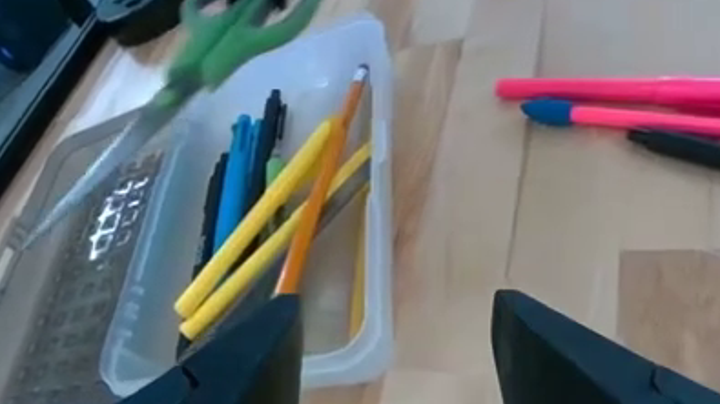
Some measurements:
Q: How far is it from the fingertips to the supply box at [347, 363], in cm? Format: JSON
A: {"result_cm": 11.3}
